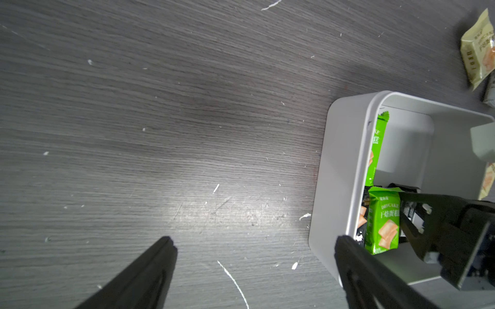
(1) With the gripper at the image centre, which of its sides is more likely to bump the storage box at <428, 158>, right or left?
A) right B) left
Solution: A)
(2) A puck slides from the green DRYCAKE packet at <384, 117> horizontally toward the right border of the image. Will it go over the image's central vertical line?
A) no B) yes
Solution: A)
